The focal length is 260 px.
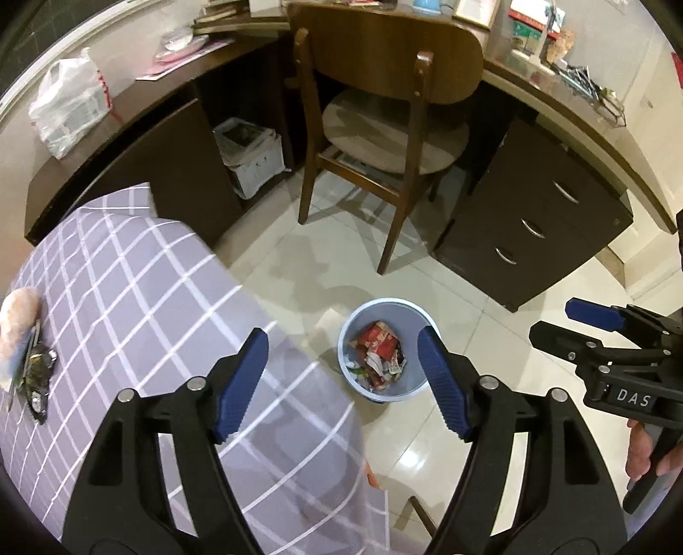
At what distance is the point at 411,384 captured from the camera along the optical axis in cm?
60.5

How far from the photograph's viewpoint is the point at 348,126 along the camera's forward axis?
2.285 feet

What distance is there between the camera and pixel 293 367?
13.3cm

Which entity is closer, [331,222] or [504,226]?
[504,226]

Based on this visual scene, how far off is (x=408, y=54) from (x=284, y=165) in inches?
32.74

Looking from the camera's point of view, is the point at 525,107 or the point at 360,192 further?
the point at 360,192

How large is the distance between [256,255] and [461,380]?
3.132ft

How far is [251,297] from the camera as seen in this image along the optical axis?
0.15 metres

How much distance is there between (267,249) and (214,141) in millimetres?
449

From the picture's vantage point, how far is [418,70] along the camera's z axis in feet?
1.10

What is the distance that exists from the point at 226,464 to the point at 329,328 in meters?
0.75

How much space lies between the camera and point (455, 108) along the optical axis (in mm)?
740

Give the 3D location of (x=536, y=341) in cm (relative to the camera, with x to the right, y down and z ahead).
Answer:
(12.4, 5.0, 13.0)

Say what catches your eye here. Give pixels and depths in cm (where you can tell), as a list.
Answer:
- dark desk (551, 205): 49.1 cm
- wooden chair (384, 86): 42.4 cm
- dark crinkled wrapper (36, 376)
- checked tablecloth (128, 278): 15.0 cm

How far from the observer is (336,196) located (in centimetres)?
110.3

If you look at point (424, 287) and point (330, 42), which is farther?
point (424, 287)

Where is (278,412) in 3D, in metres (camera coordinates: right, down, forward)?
(-0.034, 0.079, 0.120)

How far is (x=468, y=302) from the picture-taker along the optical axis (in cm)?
89.6
